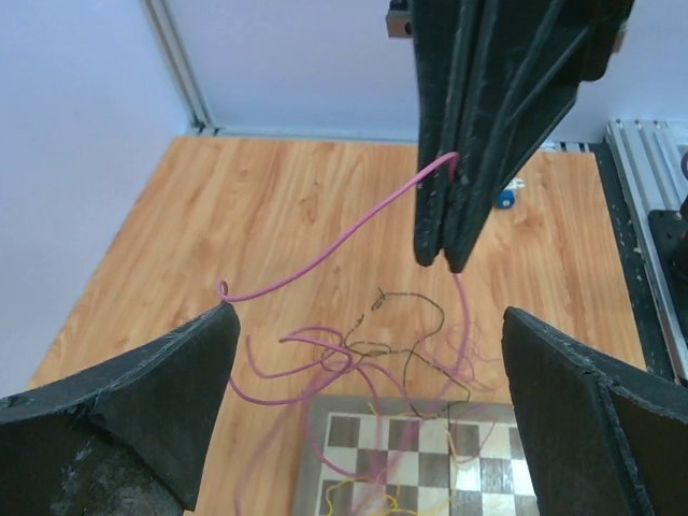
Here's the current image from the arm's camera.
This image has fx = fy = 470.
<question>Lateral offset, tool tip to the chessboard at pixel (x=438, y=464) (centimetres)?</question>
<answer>6.4 cm to the right.</answer>
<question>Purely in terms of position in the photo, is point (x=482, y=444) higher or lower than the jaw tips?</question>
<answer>Lower.</answer>
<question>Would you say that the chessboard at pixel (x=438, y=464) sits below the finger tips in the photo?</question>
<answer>Yes.</answer>
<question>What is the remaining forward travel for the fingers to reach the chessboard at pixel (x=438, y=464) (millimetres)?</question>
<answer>~46 mm.</answer>
